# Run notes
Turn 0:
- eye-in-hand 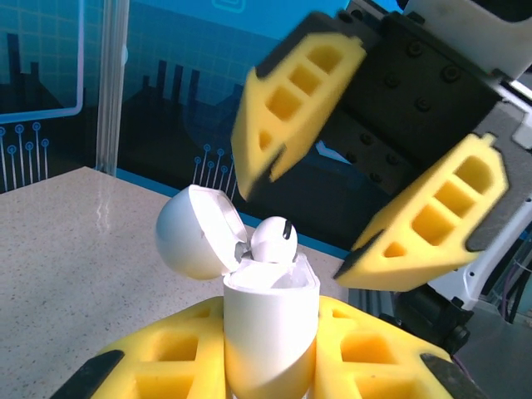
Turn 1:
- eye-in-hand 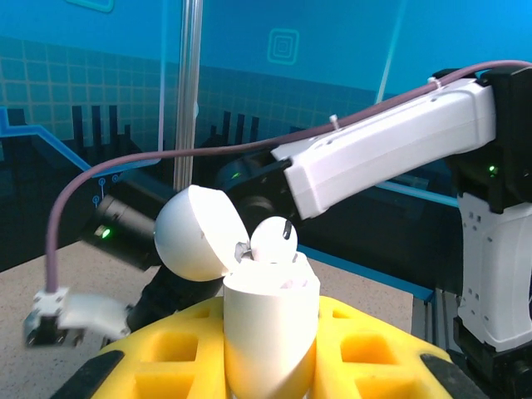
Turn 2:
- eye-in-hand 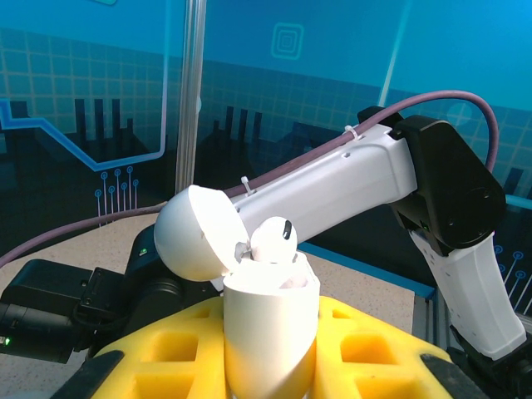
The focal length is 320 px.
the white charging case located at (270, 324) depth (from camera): 0.062 meters
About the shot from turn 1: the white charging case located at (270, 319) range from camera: 0.062 meters
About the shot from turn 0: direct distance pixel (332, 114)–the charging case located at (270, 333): 0.123 meters
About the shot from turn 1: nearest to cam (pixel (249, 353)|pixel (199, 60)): pixel (249, 353)
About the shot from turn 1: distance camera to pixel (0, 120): 0.531 meters
